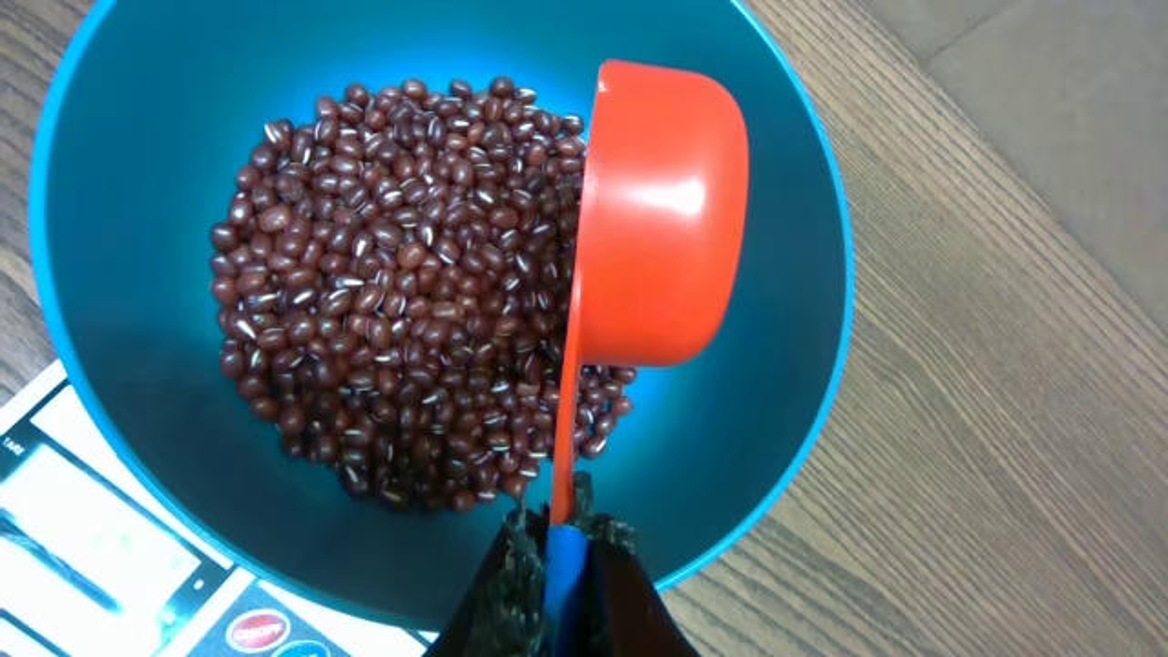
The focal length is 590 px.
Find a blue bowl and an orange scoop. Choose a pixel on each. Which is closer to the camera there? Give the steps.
Blue bowl: at (179, 72), depth ≈ 12.5 cm
Orange scoop: at (663, 201), depth ≈ 9.8 cm
Depths: 9.8 < 12.5
Closer: orange scoop
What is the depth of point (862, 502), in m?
0.257
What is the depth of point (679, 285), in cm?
10.2
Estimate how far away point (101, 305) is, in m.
0.104
